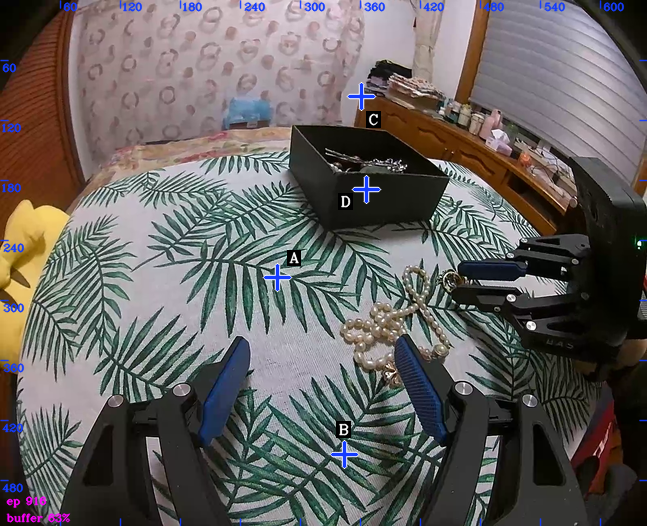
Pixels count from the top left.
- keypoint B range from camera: 10.4 cm
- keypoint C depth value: 178.9 cm
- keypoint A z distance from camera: 17.4 cm
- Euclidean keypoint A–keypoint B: 12.2 cm
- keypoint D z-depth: 18.9 cm
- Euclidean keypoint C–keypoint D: 223.7 cm
